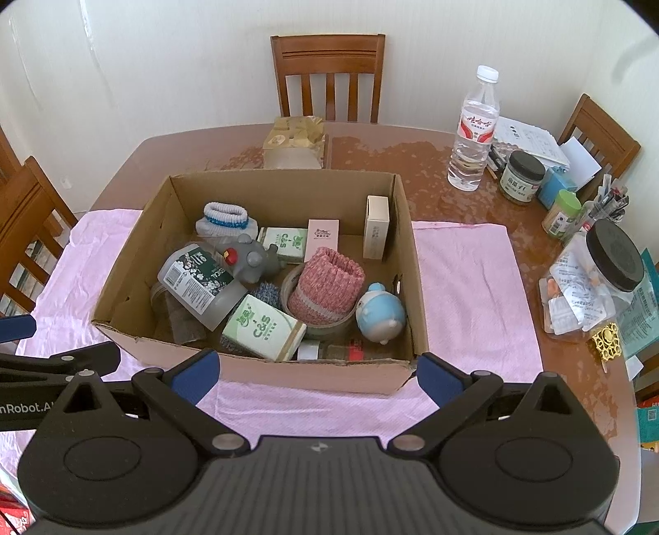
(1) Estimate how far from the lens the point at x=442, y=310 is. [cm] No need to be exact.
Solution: Estimated at 34 cm.
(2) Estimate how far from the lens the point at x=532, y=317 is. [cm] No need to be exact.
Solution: Estimated at 33 cm.
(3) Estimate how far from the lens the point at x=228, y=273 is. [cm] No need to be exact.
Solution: Estimated at 30 cm.
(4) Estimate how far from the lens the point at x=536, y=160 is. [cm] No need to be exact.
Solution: Estimated at 41 cm.
